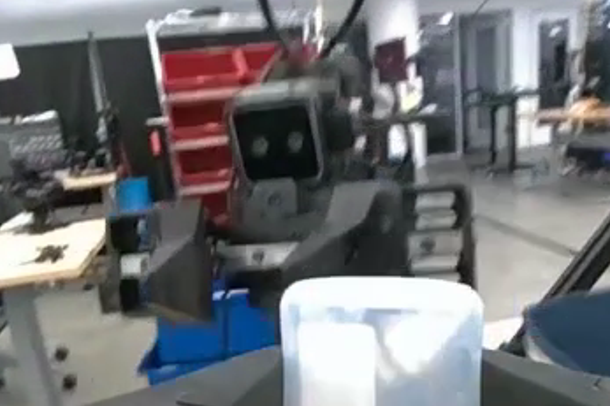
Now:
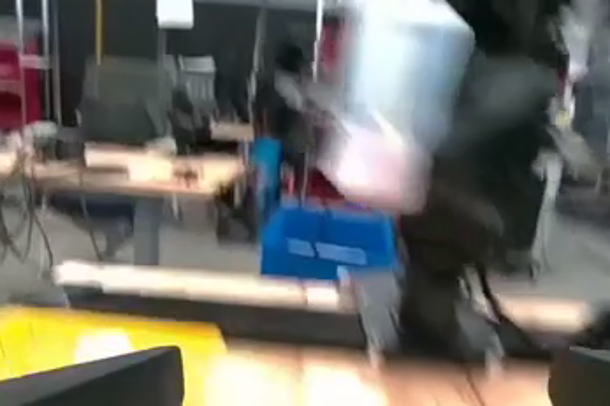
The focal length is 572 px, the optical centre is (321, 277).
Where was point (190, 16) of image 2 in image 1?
[13, 69]
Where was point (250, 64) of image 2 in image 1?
[93, 100]
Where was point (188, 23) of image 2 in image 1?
[15, 75]
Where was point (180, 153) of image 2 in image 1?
[38, 226]
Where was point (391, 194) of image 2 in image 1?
moved
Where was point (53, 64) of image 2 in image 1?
out of view
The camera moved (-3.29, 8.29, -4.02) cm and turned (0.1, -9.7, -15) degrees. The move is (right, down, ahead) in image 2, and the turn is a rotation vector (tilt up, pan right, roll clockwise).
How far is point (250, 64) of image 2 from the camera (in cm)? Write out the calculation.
In image 1: (93, 100)
Lens distortion: small
Corrected for the turn = (93, 100) rotated by (-0.1, 9.7, 15) degrees = (248, 70)
Parallax in y = 70 - 64 = 6 px, too small to triangulate
Depth by eye ≈ 387.0 cm
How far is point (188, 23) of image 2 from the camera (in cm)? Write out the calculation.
In image 1: (15, 75)
Lens distortion: small
Corrected for the turn = (15, 75) rotated by (-0.1, 9.7, 15) degrees = (186, 33)
Parallax in y = 33 - 23 = 10 px
Pixels from centre = 33 - 277 = -244 px
Depth = (focal length · move down - pixels from centre · move ahead) / parallax = (572 · 8.29 - (-244) · (-4.02)) / 10 = (4741.88 - 980.88) / 10 = 3761 / 10 = 376.1 cm
